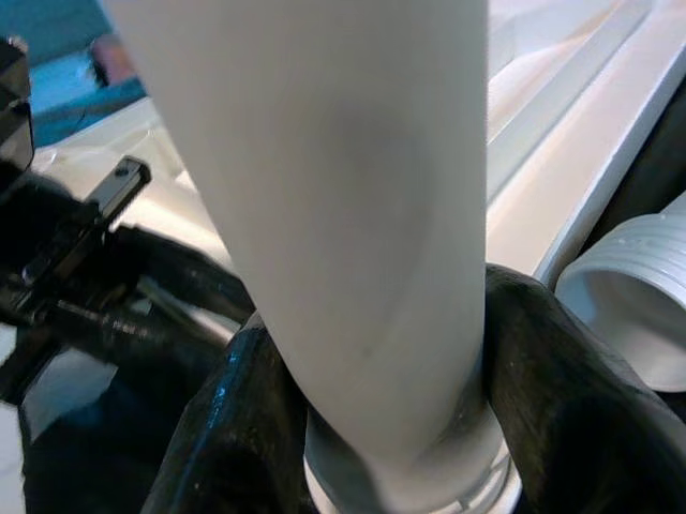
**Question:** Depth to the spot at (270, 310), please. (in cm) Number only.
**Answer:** 5.9

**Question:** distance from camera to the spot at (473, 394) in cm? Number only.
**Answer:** 7.2

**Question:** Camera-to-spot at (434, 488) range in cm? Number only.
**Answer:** 7.8

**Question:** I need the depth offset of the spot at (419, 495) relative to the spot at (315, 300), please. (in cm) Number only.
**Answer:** 2.3

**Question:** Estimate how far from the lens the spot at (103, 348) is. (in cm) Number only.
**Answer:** 12.5

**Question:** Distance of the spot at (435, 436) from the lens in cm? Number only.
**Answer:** 7.2

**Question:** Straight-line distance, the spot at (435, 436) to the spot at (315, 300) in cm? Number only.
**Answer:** 3.5

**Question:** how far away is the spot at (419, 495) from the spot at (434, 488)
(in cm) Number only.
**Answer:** 0.3

